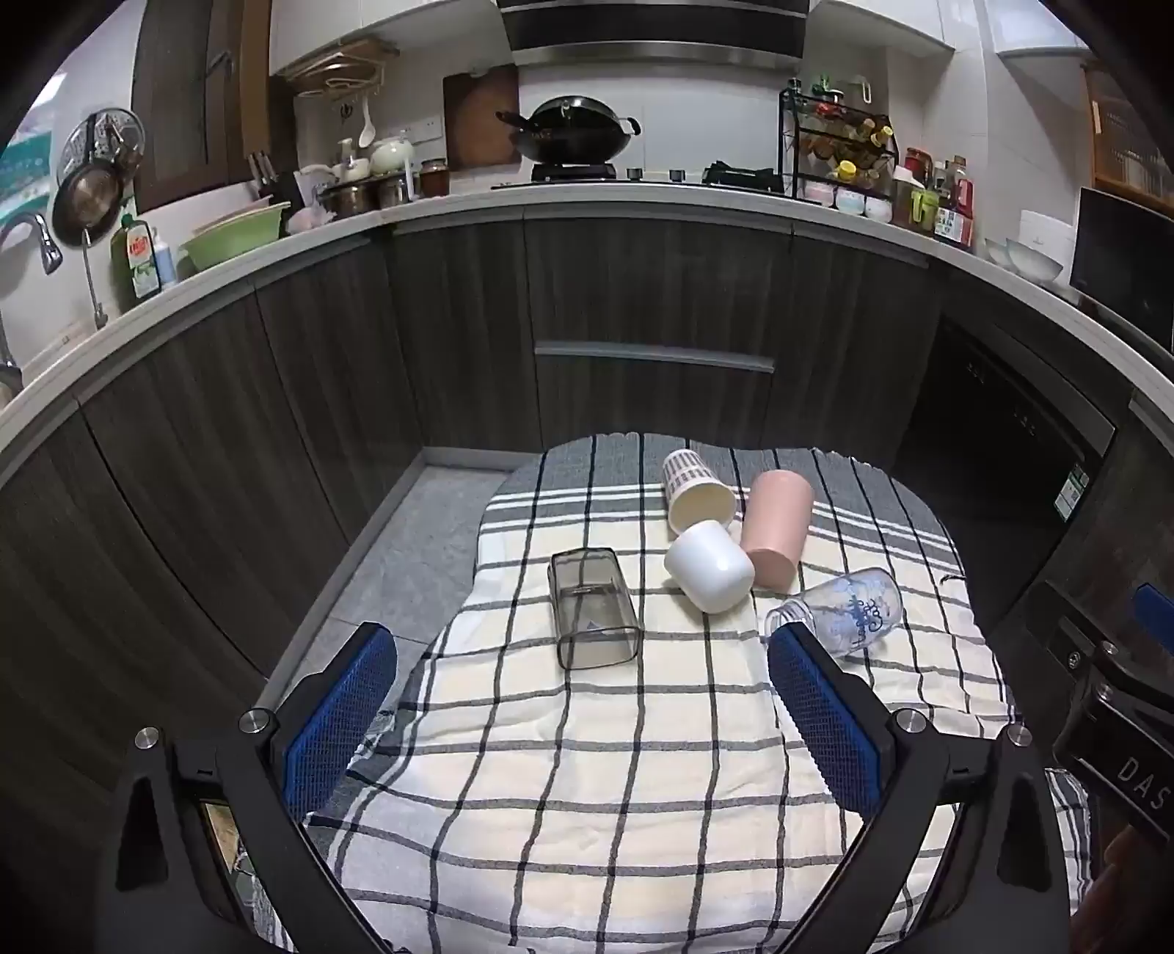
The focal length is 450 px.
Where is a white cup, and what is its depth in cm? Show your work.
Location: (706, 564)
Endpoints: (683, 590), (737, 545)
Span in the image = sqrt((737 - 683)^2 + (590 - 545)^2) = 70 px
Actual span ≈ 6.3 cm
Depth = focal length * actual span / span in the image = 450 * 6.3 / 70 = 40.5 cm
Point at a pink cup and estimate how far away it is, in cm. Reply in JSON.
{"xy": [776, 521], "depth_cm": 41.0}
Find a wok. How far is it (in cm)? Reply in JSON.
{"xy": [569, 130], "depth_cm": 83.6}
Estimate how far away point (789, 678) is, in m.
0.090
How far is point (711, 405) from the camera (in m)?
1.091
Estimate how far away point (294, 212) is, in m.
0.999
